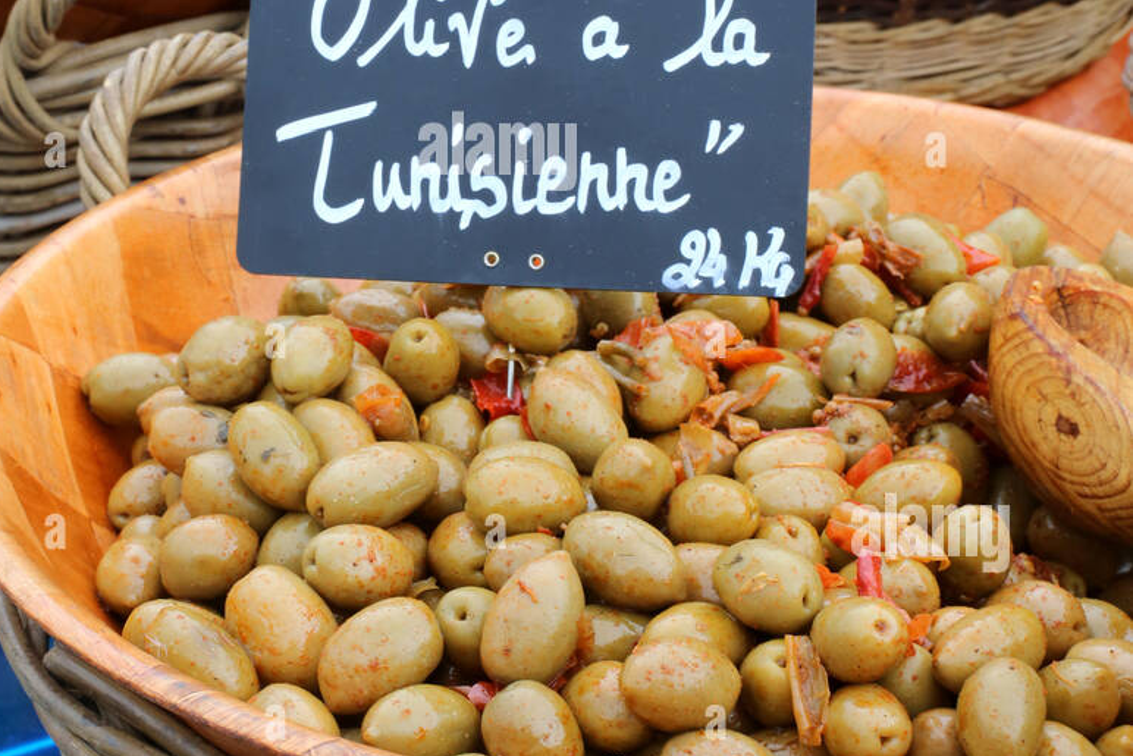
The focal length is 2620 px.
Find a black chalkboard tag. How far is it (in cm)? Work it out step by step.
Position in the image: (532, 93)
Opposite edges: (247, 93), (809, 93)
Size in the image = 809 - 247 = 562 px
Physical size ≈ 11.6 cm
Distance = focal length * physical size / size in the image = 2620 * 11.6 / 562 = 54.1 cm
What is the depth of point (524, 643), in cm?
48.9
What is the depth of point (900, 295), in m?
0.576
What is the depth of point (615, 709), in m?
0.486
